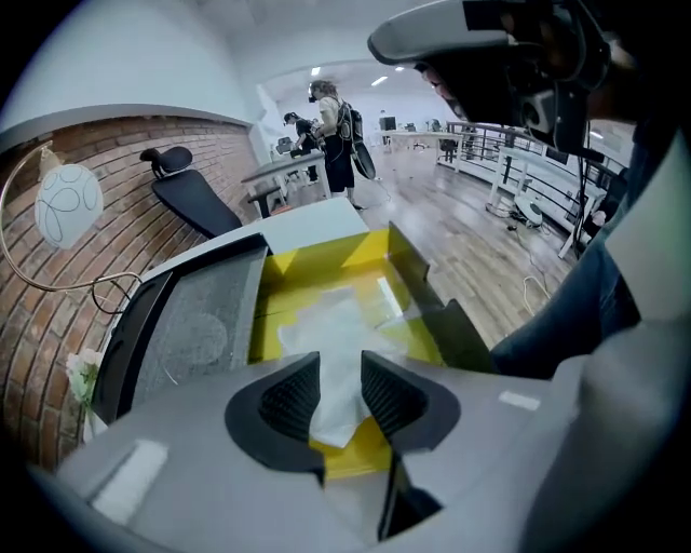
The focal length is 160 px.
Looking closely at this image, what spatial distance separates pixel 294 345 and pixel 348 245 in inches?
5.19

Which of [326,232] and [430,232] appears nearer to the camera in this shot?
[326,232]

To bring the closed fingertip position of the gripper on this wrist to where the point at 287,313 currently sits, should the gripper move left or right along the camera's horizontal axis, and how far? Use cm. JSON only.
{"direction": "left", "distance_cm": 7.6}

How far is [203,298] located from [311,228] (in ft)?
0.783

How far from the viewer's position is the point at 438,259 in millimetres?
1233

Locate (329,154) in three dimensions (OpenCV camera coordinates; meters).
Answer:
(-0.144, -1.295, 1.508)

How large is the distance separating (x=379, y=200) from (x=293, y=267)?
2224 millimetres

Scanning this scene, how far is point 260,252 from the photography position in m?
0.183

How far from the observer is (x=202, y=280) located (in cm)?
17.1

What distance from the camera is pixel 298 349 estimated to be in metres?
0.161

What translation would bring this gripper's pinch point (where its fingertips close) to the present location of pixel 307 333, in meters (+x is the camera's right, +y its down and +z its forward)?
(-0.048, 0.010, 0.062)

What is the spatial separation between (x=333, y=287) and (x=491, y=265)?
1530 mm

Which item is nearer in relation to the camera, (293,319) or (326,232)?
(293,319)

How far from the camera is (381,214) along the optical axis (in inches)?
72.63

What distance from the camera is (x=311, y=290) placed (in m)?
0.207

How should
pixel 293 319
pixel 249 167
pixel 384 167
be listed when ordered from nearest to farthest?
pixel 293 319 → pixel 249 167 → pixel 384 167

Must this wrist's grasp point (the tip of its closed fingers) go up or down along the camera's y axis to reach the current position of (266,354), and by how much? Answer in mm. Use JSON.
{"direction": "down", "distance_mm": 34}

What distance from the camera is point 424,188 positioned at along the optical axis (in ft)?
7.138

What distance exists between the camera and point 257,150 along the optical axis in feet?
6.588

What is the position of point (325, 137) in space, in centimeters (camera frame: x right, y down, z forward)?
(-18.3, -142.3, 137.7)

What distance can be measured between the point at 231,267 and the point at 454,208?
2.282 meters

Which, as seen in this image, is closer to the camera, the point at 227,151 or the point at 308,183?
the point at 227,151

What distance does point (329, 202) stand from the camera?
40.2 cm

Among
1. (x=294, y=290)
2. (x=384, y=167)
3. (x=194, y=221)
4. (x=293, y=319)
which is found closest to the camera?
(x=293, y=319)

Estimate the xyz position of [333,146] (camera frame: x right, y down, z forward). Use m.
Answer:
(-0.106, -1.343, 1.428)

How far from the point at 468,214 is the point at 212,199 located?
7.865 feet

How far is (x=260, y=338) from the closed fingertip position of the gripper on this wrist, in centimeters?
12.4
